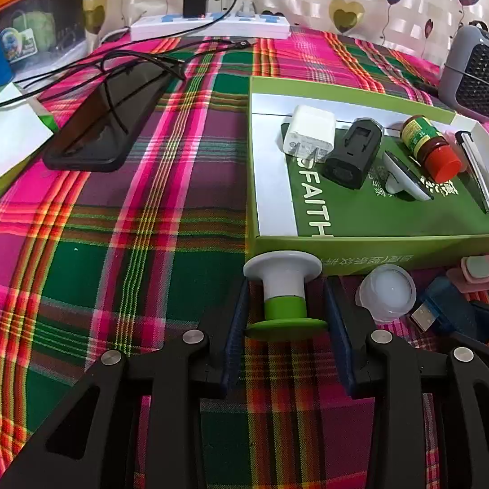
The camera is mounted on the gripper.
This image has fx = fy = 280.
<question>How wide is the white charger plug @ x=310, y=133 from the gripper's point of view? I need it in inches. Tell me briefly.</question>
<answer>To grasp the white charger plug @ x=310, y=133, the gripper must open about 1.2 in.</answer>
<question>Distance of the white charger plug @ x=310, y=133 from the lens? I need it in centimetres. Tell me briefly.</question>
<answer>Looking through the camera, the white charger plug @ x=310, y=133 is about 17.5 cm away.</answer>
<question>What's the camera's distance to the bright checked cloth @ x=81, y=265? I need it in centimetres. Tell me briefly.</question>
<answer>The camera is separated from the bright checked cloth @ x=81, y=265 by 11.6 cm.</answer>
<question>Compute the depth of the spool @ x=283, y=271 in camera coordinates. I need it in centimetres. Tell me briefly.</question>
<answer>The spool @ x=283, y=271 appears at a camera distance of 10.8 cm.</answer>
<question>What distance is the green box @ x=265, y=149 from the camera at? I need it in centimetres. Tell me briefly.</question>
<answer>The z-distance from the camera to the green box @ x=265, y=149 is 18.8 cm.</answer>
